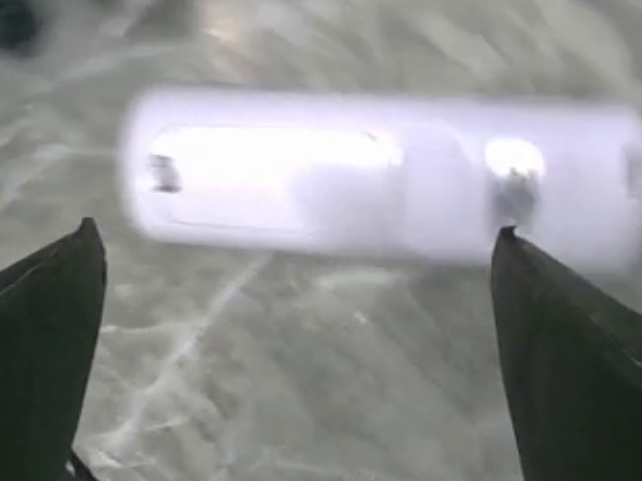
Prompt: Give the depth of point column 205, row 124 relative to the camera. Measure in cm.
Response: Around 22.2 centimetres

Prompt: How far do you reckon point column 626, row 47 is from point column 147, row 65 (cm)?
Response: Around 13.5 centimetres

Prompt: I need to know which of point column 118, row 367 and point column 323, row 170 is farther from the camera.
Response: Point column 118, row 367

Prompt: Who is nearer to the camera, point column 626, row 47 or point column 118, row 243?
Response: Point column 626, row 47

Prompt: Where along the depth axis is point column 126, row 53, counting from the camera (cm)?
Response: Around 23.9 centimetres

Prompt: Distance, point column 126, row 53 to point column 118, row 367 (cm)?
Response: Around 10.0 centimetres

